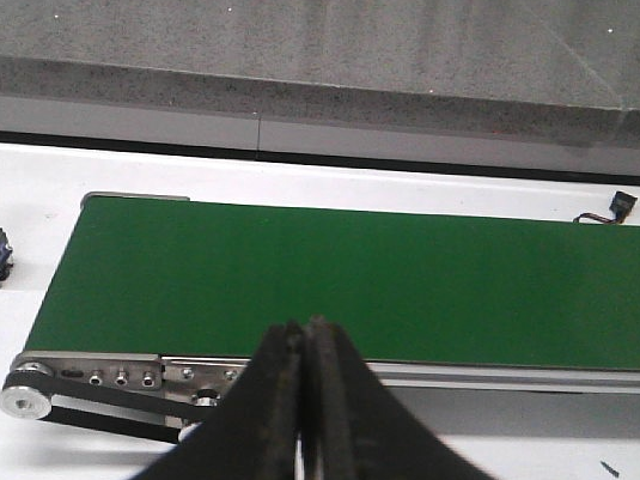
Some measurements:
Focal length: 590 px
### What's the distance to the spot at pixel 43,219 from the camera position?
In this image, the depth of the spot at pixel 43,219 is roughly 51.6cm.

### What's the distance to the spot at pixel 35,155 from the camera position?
In this image, the depth of the spot at pixel 35,155 is roughly 58.9cm.

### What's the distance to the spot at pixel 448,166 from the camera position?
In this image, the depth of the spot at pixel 448,166 is roughly 66.3cm.

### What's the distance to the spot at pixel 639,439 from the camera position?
In this image, the depth of the spot at pixel 639,439 is roughly 41.7cm.

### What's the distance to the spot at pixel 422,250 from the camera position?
In this image, the depth of the spot at pixel 422,250 is roughly 43.6cm.

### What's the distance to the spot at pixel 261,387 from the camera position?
In this image, the depth of the spot at pixel 261,387 is roughly 9.1cm.

